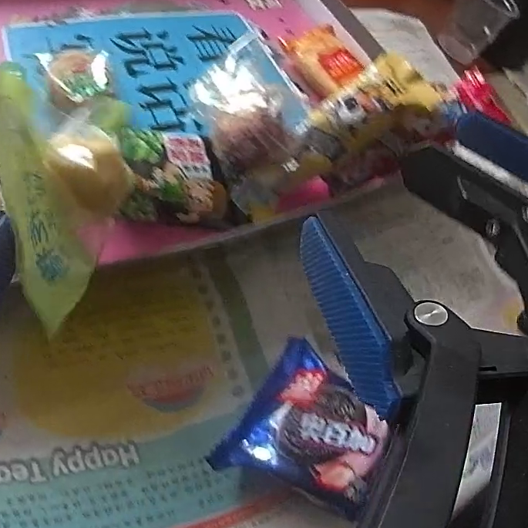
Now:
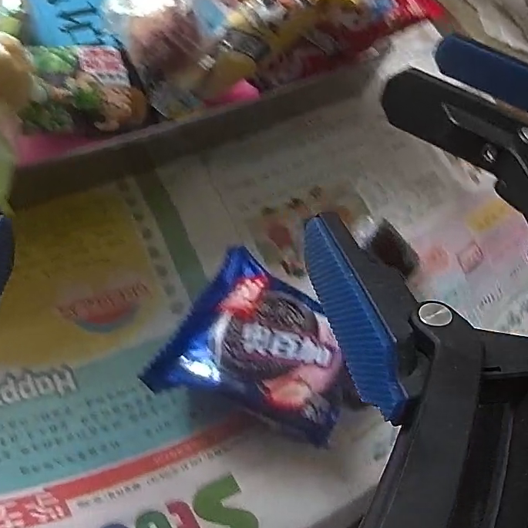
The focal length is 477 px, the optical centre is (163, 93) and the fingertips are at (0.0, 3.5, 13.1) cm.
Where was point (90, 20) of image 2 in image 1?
[170, 98]
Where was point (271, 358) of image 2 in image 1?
[324, 445]
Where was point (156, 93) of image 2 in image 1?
[236, 187]
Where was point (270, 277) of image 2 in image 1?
[328, 370]
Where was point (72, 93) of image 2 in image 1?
[158, 186]
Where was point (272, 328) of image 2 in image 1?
[327, 418]
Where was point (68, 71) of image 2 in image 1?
[155, 161]
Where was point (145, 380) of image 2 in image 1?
[209, 461]
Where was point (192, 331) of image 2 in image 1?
[254, 418]
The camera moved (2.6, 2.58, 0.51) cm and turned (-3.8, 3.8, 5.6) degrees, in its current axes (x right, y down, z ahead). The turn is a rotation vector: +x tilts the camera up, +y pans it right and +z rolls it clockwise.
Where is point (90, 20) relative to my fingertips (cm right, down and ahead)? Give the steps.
In image 1: (170, 98)
Lens distortion: small
With the camera's turn undone = (170, 98) rotated by (3.8, -3.8, -5.6) degrees = (137, 67)
Disparity in x = 137 − 90 = 47 px
Pixels from centre = 137 − 163 = -26 px
Depth = (focal length × move right − pixels from centre × move ahead) ÷ disparity = (477 × 2.6 − (-26) × 0.51) ÷ 47 = (1240.2 − (-13.26)) ÷ 47 = 1253.46 ÷ 47 = 26.7 cm
Right of the camera = (x − centre x) × depth ÷ focal length = (90 − 163) × 26.7 ÷ 477 = -4.1 cm
Down from the camera = (y − centre y) × depth ÷ focal length = (20 − 93) × 26.7 ÷ 477 = -4.1 cm
From the fingertips = (right, down, depth) − fingertips = (-4.1, -4.1, 26.7) − (0.0, 3.5, 13.1) = (-4.1, -7.6, 13.6) cm
Between the fingers? no
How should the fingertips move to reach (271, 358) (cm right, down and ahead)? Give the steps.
In image 1: (324, 445)
Lens distortion: too large to triangulate
Depth ≈ 14.3 cm
Right of the camera ≈ 3.7 cm
Down from the camera ≈ 9.1 cm
From the fingertips = (right, down, depth) − fingertips = (3.7, 9.1, 14.3) − (0.0, 3.5, 13.1) = (3.7, 5.6, 1.2) cm
Between the fingers? no
